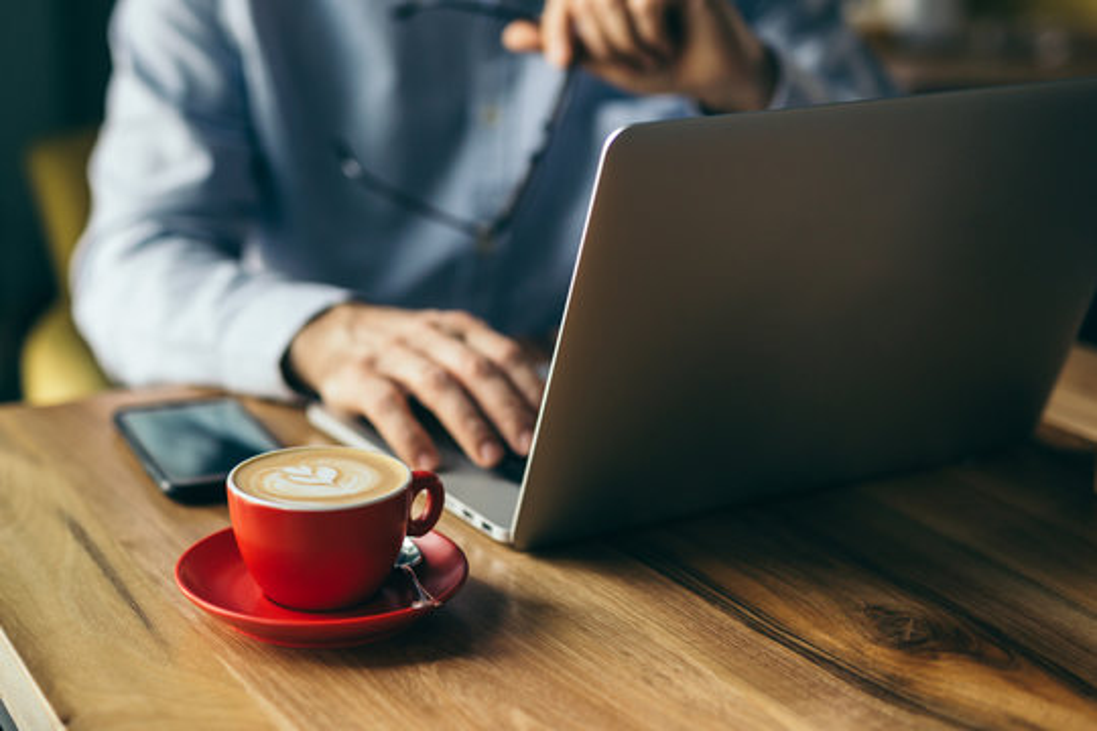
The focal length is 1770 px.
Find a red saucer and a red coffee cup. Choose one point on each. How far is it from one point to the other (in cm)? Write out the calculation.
Red saucer: at (313, 628), depth ≈ 88.2 cm
Red coffee cup: at (326, 520), depth ≈ 88.5 cm
Difference in the image plane ≈ 5.4 cm
Depth difference = 88.5 − 88.2 = 0.3 cm
Distance = √(difference in the image plane² + depth difference²) = √(5.4² + 0.3²) = 5.4 cm
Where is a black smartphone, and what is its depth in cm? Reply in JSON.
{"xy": [194, 443], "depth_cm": 113.3}
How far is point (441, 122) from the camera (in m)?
1.619
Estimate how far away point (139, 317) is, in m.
1.353
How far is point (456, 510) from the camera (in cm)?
104.6
